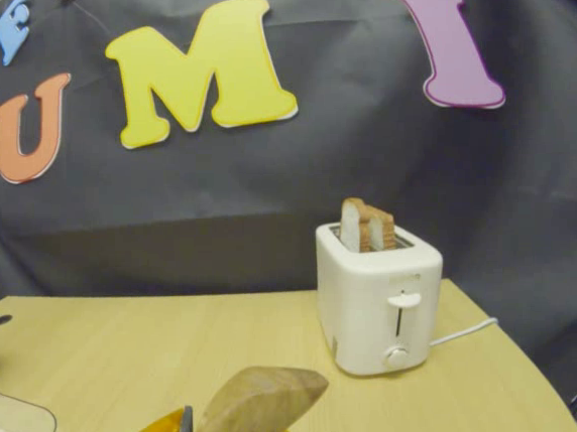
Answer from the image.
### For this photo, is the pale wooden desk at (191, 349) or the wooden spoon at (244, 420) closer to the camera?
The wooden spoon.

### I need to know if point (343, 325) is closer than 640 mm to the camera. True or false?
True.

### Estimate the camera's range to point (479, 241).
556 mm.

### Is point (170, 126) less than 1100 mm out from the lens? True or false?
True.

